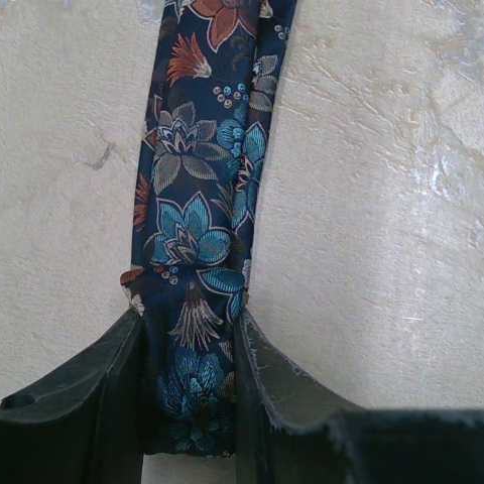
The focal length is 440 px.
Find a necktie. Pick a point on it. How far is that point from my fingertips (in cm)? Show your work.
Where the fingertips would meet: at (192, 315), depth ≈ 14.8 cm
Necktie: at (222, 35), depth ≈ 16.3 cm
Forward = object depth - fingertip depth = 16.3 - 14.8 = 1.5 cm
Right of the fingertips ≈ 1.0 cm
Down from the fingertips ≈ -10.2 cm
Total distance = √(forward² + right² + down²) = √(1.5² + 1.0² + (-10.2)²) = 10.4 cm
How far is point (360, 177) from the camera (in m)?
0.161
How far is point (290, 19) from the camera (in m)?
0.171
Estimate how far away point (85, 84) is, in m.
0.176
